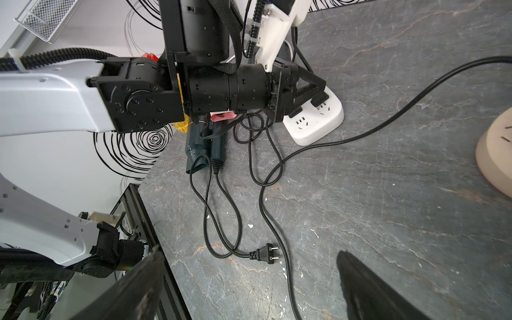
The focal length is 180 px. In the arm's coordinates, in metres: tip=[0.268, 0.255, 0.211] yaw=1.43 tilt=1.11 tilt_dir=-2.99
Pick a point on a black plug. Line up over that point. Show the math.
Black plug: at (264, 255)
Spot straight below the gripper: (327, 274)
Error right in the picture ≈ -0.089 m
Error up in the picture ≈ 0.025 m
Picture right, in the arm's axes = (cos(yaw), sin(yaw)) = (cos(1.43), sin(1.43)) = (0.140, 0.990)
Picture up, in the arm's axes = (-sin(yaw), cos(yaw)) = (-0.990, 0.140)
Move = error right × picture right + error up × picture up = -0.089 × (0.140, 0.990) + 0.025 × (-0.990, 0.140) = (-0.037, -0.085) m
Goal = tip + move = (0.268, 0.255) + (-0.037, -0.085) = (0.231, 0.170) m
Distance to move = √((-0.037)² + (-0.085)²) = 0.093 m
Lined up already (within 0.02 m)? 0.093 ≥ 0.02, so no
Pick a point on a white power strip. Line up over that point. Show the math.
White power strip: at (315, 121)
Spot straight below the gripper: (327, 274)
Error right in the picture ≈ 0.032 m (measured parallel to the ground, though from here the point appears left of the landing spot)
Error up in the picture ≈ 0.213 m
Picture right, in the arm's axes = (cos(yaw), sin(yaw)) = (cos(1.43), sin(1.43)) = (0.140, 0.990)
Picture up, in the arm's axes = (-sin(yaw), cos(yaw)) = (-0.990, 0.140)
Move = error right × picture right + error up × picture up = 0.032 × (0.140, 0.990) + 0.213 × (-0.990, 0.140) = (-0.206, 0.061) m
Goal = tip + move = (0.268, 0.255) + (-0.206, 0.061) = (0.062, 0.316) m
Distance to move = √((-0.206)² + 0.061²) = 0.215 m
Lined up already (within 0.02 m)? 0.215 ≥ 0.02, so no
